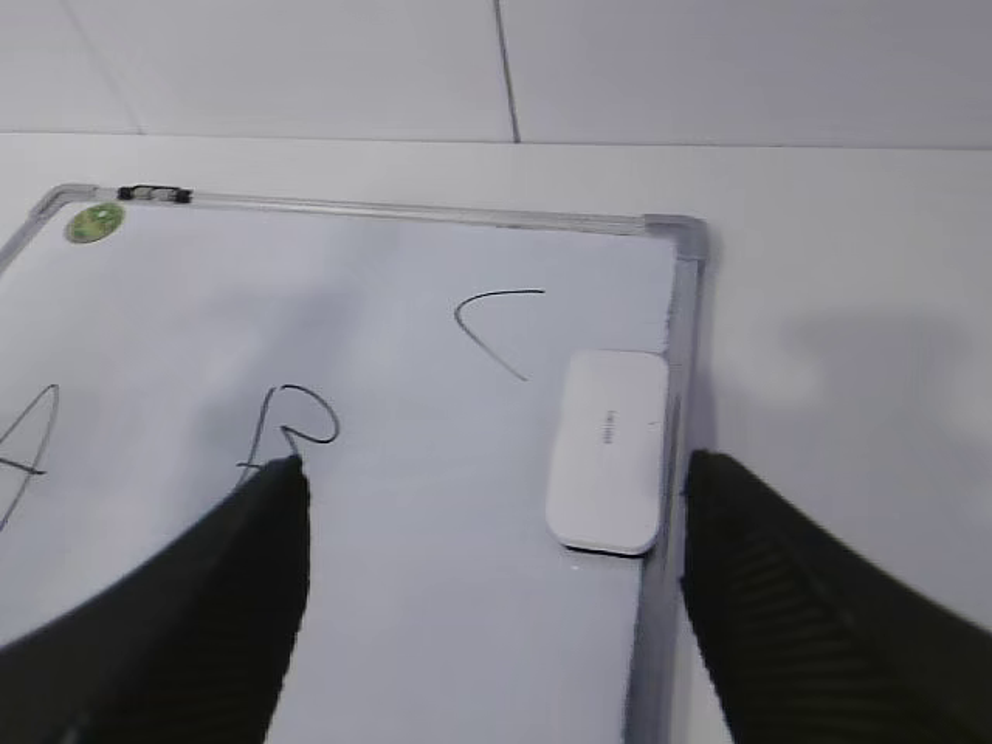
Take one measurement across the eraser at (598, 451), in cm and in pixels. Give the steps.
True span ≈ 6.2 cm
Edges: (554, 448), (665, 456)
Span in the image = √((665 - 554)² + (456 - 448)²) = 111 px
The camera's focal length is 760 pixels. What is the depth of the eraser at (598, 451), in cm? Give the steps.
Distance = focal length · true span / span in the image = 760 · 6.2 / 111 = 42.5 cm
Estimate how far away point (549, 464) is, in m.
0.433
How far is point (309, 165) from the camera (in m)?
0.723
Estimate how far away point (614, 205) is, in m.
0.624
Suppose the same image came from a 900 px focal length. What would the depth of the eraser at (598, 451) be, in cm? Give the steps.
Distance = focal length · true span / span in the image = 900 · 6.2 / 111 = 50.3 cm
